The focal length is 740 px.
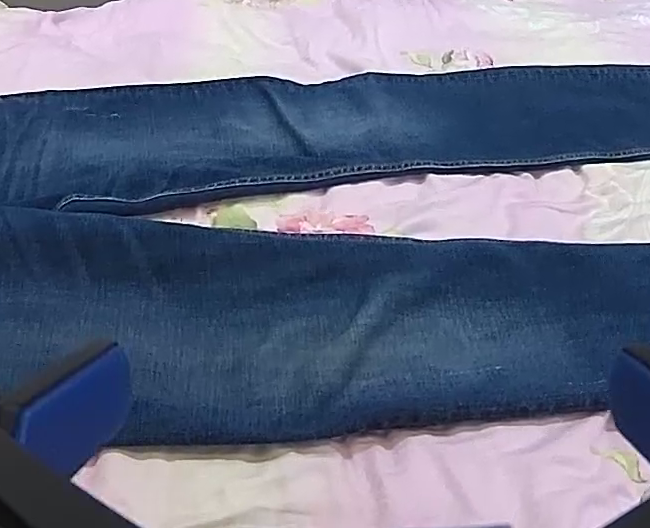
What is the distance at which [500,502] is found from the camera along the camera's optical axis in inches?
15.58

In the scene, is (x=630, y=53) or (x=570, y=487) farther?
(x=630, y=53)

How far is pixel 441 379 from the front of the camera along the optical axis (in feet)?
1.53

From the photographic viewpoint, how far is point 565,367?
475 mm

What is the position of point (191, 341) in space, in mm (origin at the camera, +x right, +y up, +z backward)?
(-88, -52, -494)

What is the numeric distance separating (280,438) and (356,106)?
0.42 metres

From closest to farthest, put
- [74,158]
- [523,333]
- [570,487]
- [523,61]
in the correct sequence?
[570,487] → [523,333] → [74,158] → [523,61]

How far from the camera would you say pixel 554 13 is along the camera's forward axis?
975mm

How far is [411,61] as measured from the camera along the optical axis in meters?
0.84

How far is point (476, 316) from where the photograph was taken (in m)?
0.51

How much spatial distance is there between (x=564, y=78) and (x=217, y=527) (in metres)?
0.65

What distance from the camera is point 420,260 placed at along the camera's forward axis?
0.54 meters

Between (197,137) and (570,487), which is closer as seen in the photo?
(570,487)

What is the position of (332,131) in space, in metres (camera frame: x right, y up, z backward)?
(0.007, 0.126, -0.714)

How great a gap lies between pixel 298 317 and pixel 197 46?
1.617ft

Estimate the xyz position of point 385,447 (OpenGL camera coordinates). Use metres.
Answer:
(0.034, -0.108, -0.432)

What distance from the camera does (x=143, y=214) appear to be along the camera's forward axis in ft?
2.00

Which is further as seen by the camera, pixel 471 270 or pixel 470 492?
pixel 471 270

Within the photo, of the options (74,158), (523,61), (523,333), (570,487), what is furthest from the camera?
(523,61)

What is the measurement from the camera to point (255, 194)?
643mm

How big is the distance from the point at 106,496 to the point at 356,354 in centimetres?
18.1

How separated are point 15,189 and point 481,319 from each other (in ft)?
1.35

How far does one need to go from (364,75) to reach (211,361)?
440mm
